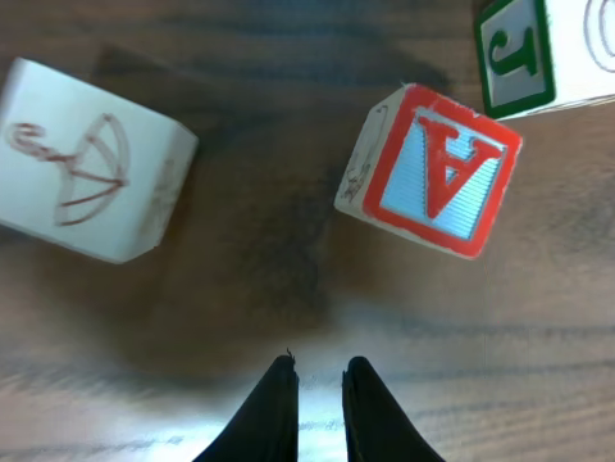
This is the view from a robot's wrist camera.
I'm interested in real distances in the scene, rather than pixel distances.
**Question:** How far apart, point to point, are the spot at pixel [506, 395] and the spot at pixel [420, 366]? Tell me briefly.
**Answer:** Roughly 3.1 centimetres in a straight line.

**Question:** the depth at the spot at pixel [140, 279]? Tell me briefly.
**Answer:** Roughly 11.1 centimetres from the viewpoint.

**Question:** Work out how far the spot at pixel [607, 149] is from the camera's viewpoint. Tell me briefly.
**Answer:** 12.4 centimetres, roughly.

